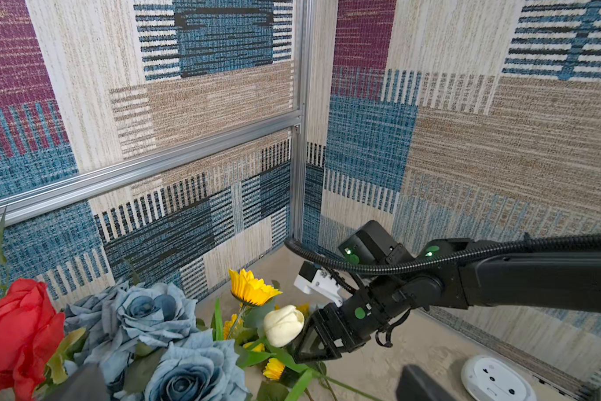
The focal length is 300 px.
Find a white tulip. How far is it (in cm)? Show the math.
Position in the image: (283, 321)
Endpoints: (265, 333), (304, 318)
Apparent size = √((304 - 265)² + (333 - 318)²) = 42 px
Actual size ≈ 4.4 cm
Distance from the camera = focal length · actual size / apparent size = 300 · 4.4 / 42 = 31.4 cm
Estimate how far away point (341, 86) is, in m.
0.714
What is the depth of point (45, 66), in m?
0.405
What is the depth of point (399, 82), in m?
0.617
